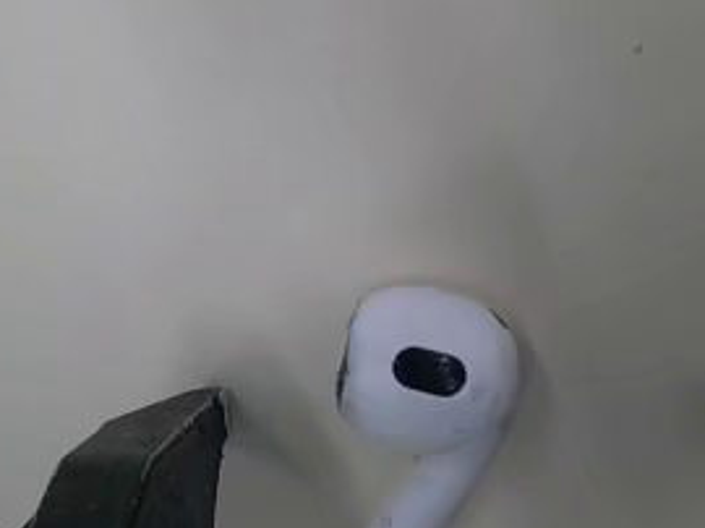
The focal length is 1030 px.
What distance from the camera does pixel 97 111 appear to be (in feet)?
0.322

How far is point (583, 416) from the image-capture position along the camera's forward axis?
0.330 ft

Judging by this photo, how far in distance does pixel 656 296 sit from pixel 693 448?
0.017m

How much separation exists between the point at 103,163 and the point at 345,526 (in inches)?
1.75

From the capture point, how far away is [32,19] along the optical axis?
0.317ft

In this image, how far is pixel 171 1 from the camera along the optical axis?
0.095 m

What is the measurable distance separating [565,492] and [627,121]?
0.038m

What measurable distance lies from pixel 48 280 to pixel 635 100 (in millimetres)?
60

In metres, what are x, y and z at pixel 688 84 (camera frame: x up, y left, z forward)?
(0.016, -0.031, 0.092)

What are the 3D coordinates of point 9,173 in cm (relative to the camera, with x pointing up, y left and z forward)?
(0.9, 3.3, 10.1)

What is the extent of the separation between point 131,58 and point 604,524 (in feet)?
0.217

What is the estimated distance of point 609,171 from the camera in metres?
0.095

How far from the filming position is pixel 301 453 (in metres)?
0.104

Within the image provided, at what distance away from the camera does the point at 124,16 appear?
96mm

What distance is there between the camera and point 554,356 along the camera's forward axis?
99 millimetres

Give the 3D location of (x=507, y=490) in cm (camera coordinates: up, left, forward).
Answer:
(-2.3, -1.6, 10.3)

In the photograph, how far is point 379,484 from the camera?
0.343ft

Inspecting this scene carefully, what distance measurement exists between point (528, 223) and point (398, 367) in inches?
0.73
